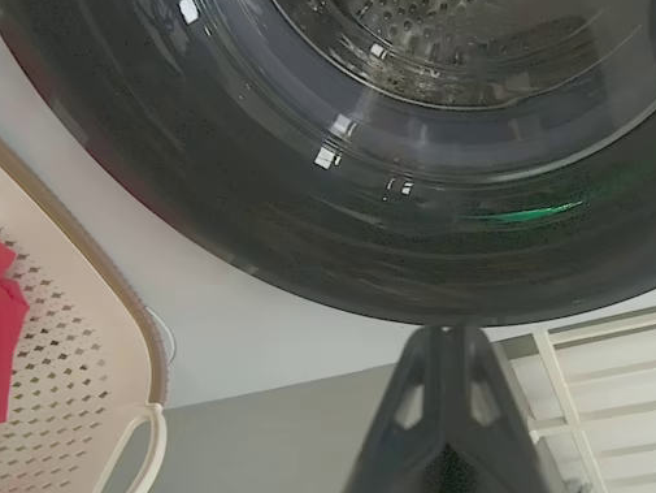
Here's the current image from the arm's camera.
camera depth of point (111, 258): 505 millimeters
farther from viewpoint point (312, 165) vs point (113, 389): point (113, 389)
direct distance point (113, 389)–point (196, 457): 267 millimeters
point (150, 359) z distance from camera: 514 millimeters
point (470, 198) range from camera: 389 millimeters
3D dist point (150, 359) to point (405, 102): 280 millimeters
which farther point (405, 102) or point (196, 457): point (196, 457)
